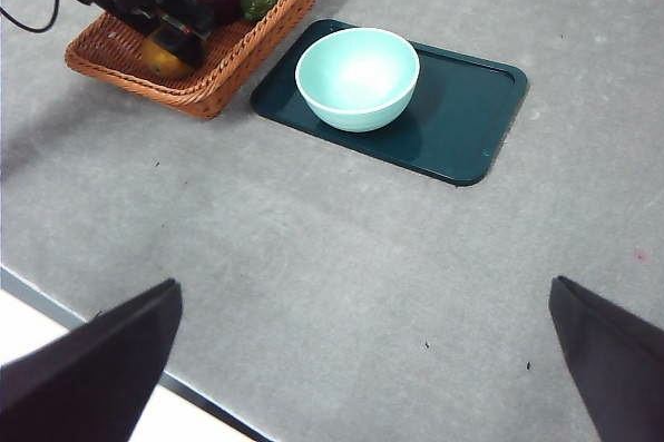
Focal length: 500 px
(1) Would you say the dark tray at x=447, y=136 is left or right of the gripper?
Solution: right
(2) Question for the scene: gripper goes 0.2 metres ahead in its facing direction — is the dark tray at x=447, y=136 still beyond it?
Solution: yes
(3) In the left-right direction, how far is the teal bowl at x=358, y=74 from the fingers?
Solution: left 0.008 metres
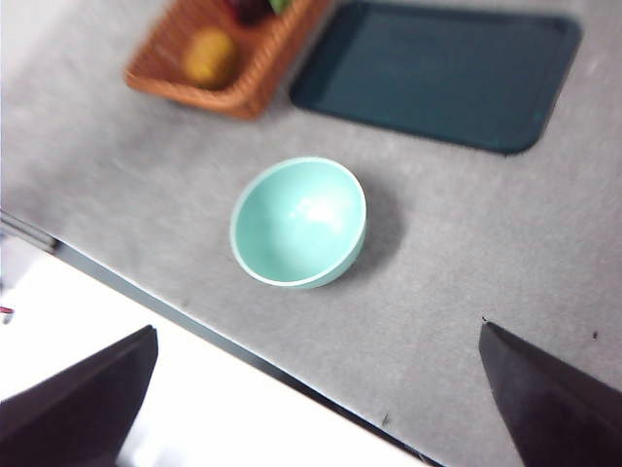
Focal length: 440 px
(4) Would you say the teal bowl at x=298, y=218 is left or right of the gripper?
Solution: left
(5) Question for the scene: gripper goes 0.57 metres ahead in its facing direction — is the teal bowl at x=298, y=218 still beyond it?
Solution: no
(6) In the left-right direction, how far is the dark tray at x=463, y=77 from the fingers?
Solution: right 0.143 metres
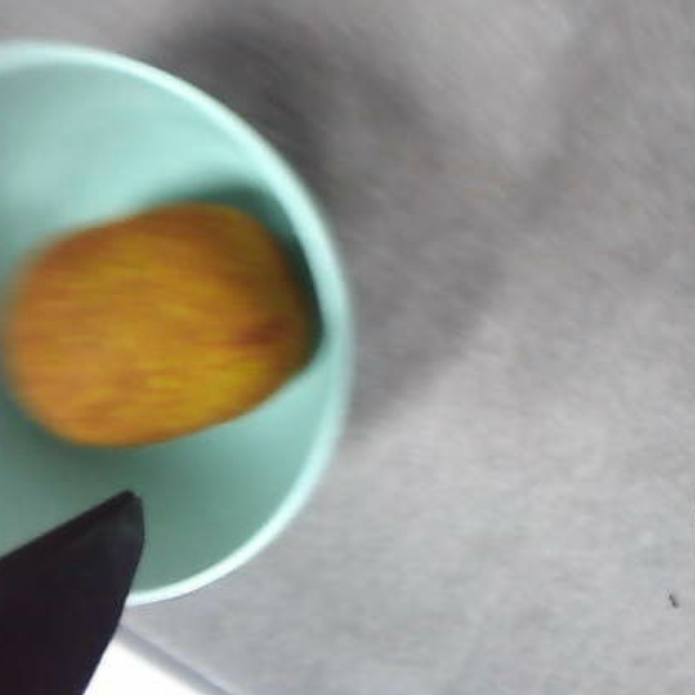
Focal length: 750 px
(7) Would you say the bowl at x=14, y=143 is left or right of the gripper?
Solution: left
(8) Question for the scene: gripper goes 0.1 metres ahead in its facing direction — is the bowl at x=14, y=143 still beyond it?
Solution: no
